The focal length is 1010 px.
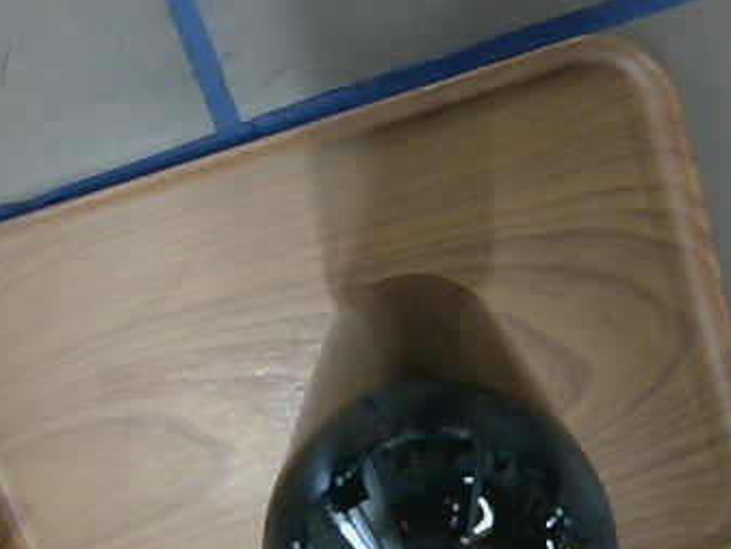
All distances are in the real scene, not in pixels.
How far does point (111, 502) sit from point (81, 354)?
64mm

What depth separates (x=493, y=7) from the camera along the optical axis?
0.375m

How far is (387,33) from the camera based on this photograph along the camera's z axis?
0.376 m

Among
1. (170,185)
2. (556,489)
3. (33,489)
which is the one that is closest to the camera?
(556,489)

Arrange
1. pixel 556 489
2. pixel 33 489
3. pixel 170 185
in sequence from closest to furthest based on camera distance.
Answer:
pixel 556 489 → pixel 170 185 → pixel 33 489

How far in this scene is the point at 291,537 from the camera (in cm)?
20.0

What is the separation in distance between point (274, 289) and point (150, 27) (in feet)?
0.358

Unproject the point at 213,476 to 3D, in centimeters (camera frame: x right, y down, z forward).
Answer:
(-6.3, 8.3, 41.5)

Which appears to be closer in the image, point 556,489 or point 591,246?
point 556,489

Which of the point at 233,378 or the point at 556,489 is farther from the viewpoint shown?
the point at 233,378

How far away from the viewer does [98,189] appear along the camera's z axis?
0.386 metres

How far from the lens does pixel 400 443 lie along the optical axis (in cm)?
19.7

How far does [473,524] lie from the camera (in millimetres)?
184

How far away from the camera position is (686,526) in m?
0.426

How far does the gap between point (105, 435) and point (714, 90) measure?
0.276 metres

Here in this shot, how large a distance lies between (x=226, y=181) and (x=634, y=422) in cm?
19.3

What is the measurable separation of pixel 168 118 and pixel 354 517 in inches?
8.98

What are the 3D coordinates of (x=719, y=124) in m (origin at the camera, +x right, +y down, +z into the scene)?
(0.137, -0.058, 0.388)

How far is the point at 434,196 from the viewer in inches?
15.35

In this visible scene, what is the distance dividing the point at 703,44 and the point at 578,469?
0.776 feet

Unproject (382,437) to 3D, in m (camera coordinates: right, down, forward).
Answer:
(0.003, 0.032, 0.199)

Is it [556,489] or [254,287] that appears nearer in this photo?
[556,489]

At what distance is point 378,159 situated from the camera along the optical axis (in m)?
0.386
